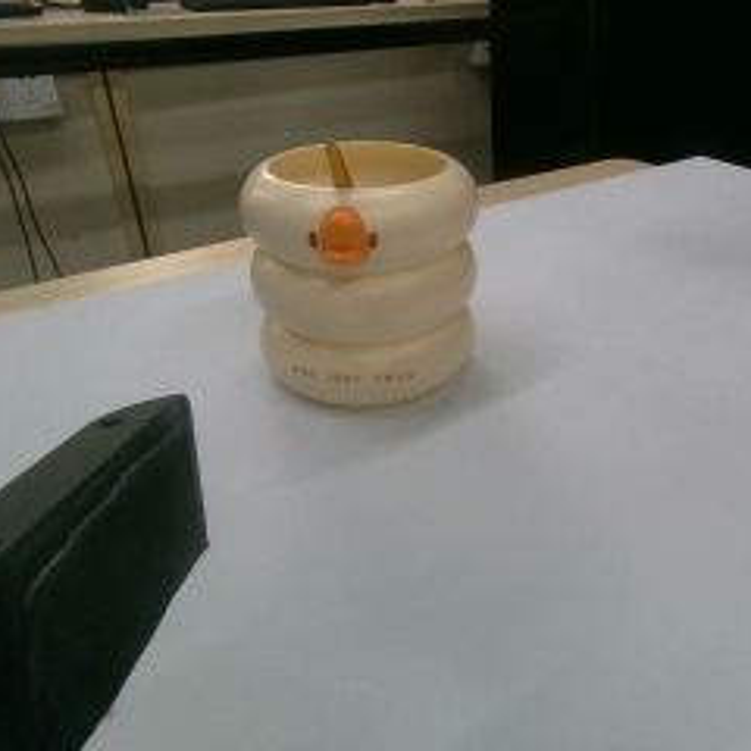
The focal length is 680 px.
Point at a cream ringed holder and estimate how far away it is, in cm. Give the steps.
Position in the image: (361, 273)
Endpoints: (251, 273), (474, 273)
Apparent span = 474 − 251 = 223 px
True span ≈ 9.6 cm
Distance = focal length × true span ÷ apparent span = 680 × 9.6 ÷ 223 = 29.3 cm
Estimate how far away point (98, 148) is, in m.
1.329
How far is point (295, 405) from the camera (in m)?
0.310
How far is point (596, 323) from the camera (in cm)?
37.9
